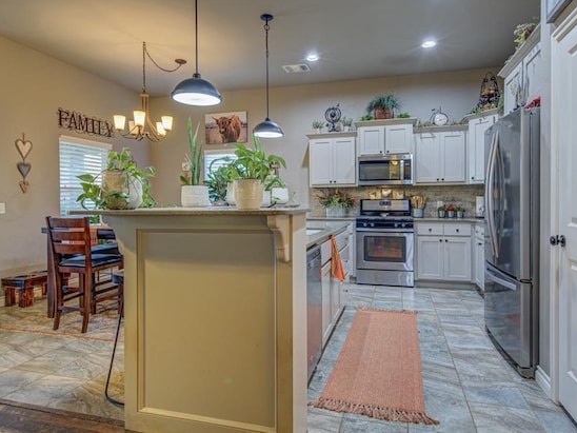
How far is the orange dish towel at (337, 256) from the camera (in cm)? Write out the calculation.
Edge pixels: (330, 236), (343, 282)
Real size: about 40.0 cm
Size in pixels = sqrt((343 - 330)^2 + (282 - 236)^2) = 48 px
Focal length: about 350 px
Distance from the camera = focal length * real size / size in pixels = 350 * 40.0 / 48 = 291.7 cm
